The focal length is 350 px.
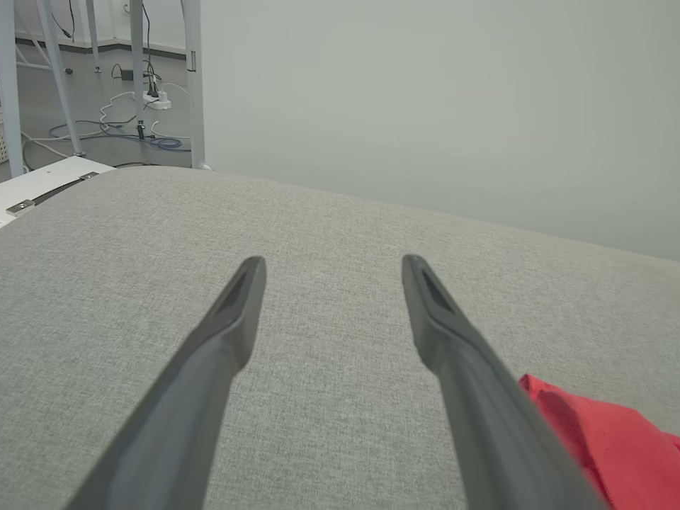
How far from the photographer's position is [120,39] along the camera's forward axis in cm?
244.8

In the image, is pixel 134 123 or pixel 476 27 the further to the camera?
pixel 134 123

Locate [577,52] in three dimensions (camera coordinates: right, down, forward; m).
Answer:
(0.362, -0.309, 0.522)

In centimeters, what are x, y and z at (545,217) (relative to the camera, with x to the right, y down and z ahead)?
(40.0, -7.4, 69.0)

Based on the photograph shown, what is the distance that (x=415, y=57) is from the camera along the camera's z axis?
55.1cm

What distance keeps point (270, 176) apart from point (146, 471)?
0.70 meters

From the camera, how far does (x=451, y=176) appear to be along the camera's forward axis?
2.175ft

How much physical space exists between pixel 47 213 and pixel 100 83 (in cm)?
217.0

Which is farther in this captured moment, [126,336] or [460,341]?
[126,336]

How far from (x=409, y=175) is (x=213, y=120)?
1.308 feet

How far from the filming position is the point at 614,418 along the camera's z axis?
17.9cm

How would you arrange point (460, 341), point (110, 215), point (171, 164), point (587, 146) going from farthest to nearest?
point (171, 164), point (587, 146), point (110, 215), point (460, 341)

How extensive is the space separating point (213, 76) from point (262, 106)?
0.337 feet

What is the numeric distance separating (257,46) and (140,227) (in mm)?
419

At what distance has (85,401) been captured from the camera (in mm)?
184

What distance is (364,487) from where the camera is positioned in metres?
0.18

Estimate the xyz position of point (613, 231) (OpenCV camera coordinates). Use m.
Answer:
(0.534, -0.047, 0.692)

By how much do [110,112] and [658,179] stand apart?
78.71 inches

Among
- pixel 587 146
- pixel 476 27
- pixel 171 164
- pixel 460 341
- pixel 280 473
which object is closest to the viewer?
pixel 460 341

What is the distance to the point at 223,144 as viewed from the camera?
687 mm

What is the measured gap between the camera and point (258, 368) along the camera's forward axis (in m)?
0.22

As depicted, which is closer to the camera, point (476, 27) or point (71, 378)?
point (71, 378)

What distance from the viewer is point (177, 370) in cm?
6.6
